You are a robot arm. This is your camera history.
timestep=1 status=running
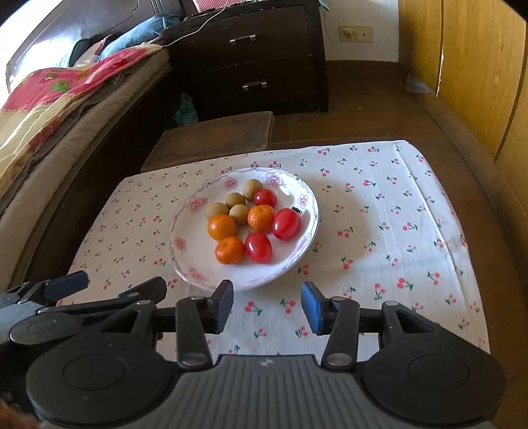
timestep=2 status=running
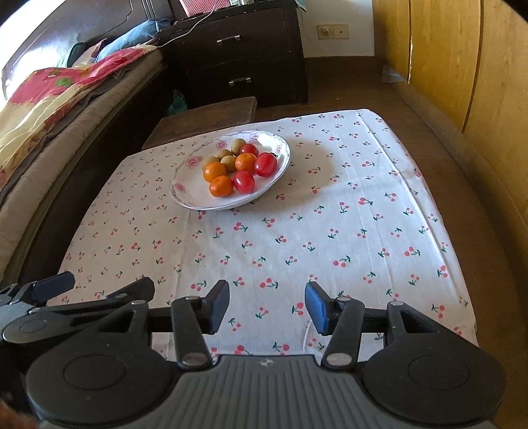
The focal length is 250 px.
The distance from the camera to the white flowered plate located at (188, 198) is 13.2 in.
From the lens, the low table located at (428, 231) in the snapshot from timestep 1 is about 9.7 in away.
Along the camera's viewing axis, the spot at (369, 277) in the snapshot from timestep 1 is 9.3 in out.
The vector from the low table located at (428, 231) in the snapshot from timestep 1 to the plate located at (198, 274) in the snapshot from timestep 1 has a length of 10.7 in.
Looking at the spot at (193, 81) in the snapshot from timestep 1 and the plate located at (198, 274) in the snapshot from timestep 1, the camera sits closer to the plate located at (198, 274) in the snapshot from timestep 1.
